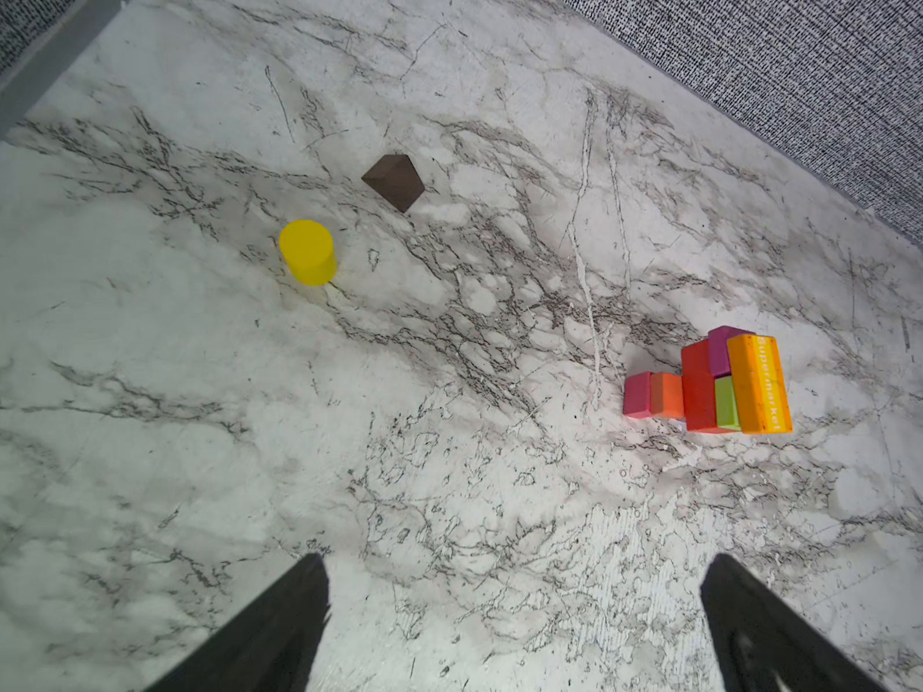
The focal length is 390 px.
Question: Looking at the yellow cylinder at (x=307, y=251), how wide is it, in centimetres?
Answer: approximately 2.9 cm

Question: How far away from the viewer does the brown block at (x=395, y=182) sit, in centimetres?
Answer: approximately 28.6 cm

